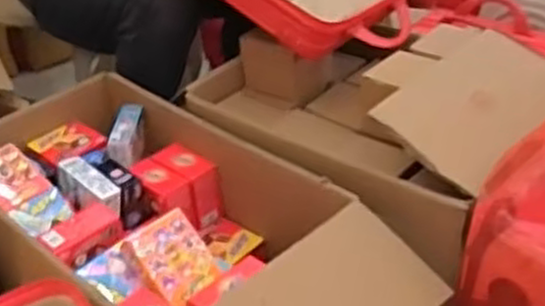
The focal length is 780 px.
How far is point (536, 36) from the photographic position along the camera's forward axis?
149.1 centimetres

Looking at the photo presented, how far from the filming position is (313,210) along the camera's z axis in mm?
1132

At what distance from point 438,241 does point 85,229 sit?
0.443 metres

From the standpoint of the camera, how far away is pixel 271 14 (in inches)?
45.56

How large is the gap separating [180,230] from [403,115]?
31.3 cm

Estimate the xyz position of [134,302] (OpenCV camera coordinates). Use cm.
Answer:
(-16.3, 17.6, 91.3)

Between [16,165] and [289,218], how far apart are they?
410 mm

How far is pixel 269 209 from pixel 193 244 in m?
0.255

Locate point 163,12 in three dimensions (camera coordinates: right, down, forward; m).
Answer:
(-0.182, -0.235, 1.284)

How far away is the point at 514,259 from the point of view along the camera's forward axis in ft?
2.840

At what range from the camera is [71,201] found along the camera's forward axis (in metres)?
1.120

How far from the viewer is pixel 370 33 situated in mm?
1222

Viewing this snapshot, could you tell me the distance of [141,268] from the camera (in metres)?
0.924

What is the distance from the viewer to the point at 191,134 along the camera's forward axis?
124.0 cm

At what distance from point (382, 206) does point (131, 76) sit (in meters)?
0.566

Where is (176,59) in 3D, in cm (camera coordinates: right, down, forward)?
(-17.1, -16.7, 137.3)

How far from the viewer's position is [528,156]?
35.29 inches

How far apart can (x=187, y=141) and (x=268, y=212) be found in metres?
0.177
